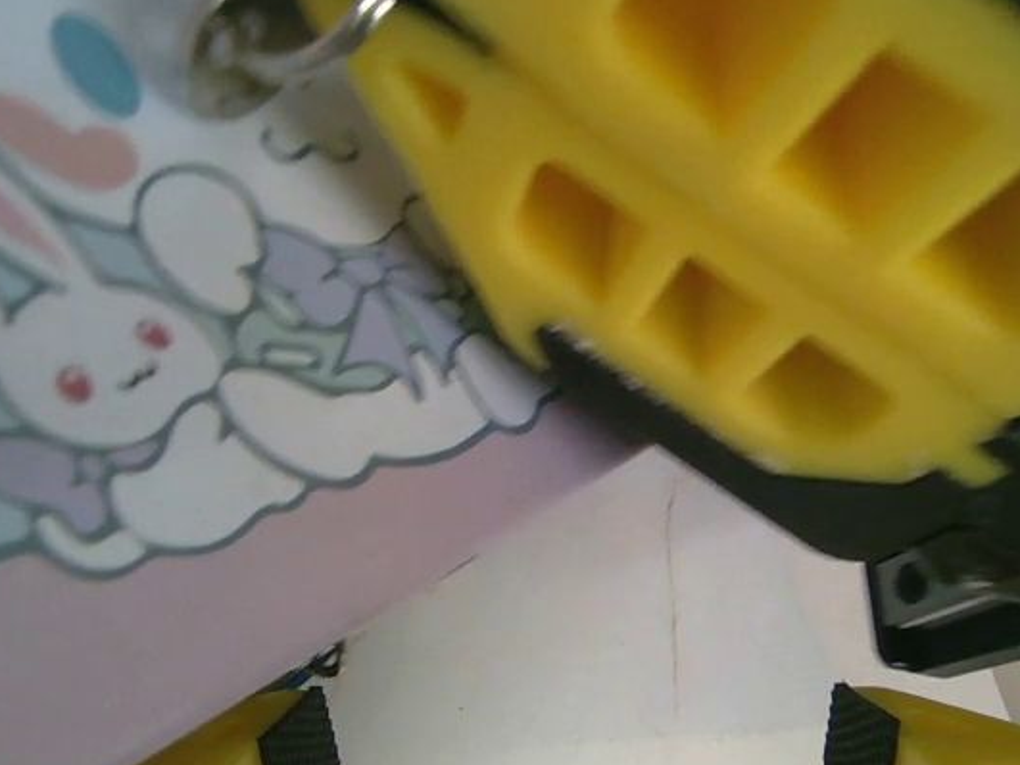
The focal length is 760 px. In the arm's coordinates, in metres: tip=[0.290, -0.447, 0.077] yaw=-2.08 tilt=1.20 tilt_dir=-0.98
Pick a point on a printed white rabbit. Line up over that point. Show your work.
Printed white rabbit: at (102, 370)
Going straight down, the gripper lands at: (576, 726)
Offset right in the picture ~ -0.065 m
Offset up in the picture ~ 0.010 m
Picture right, in the arm's axes = (cos(yaw), sin(yaw)) = (cos(-2.08), sin(-2.08)) = (-0.487, -0.873)
Picture up, in the arm's axes = (-sin(yaw), cos(yaw)) = (0.873, -0.487)
Move = offset right * picture right + offset up * picture up = -0.065 * (-0.487, -0.873) + 0.010 * (0.873, -0.487) = (0.040, 0.052) m
New position = tip + move = (0.290, -0.447) + (0.040, 0.052) = (0.330, -0.395) m
Distance to move = sqrt(0.040**2 + 0.052**2) = 0.066 m
Lined up already (within 0.02 m)? 0.066 >= 0.02, so no
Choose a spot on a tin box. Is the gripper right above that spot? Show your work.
Tin box: at (179, 619)
Going straight down, the gripper lands at: (576, 726)
Offset right in the picture ~ -0.057 m
Offset up in the picture ~ -0.003 m
Picture right, in the arm's axes = (cos(yaw), sin(yaw)) = (cos(-2.08), sin(-2.08)) = (-0.487, -0.873)
Picture up, in the arm's axes = (-sin(yaw), cos(yaw)) = (0.873, -0.487)
Move = offset right * picture right + offset up * picture up = -0.057 * (-0.487, -0.873) + (-0.003) * (0.873, -0.487) = (0.025, 0.051) m
New position = tip + move = (0.290, -0.447) + (0.025, 0.051) = (0.315, -0.396) m
Distance to move = sqrt(0.025**2 + 0.051**2) = 0.057 m
Lined up (within 0.02 m)? 0.057 >= 0.02, so no
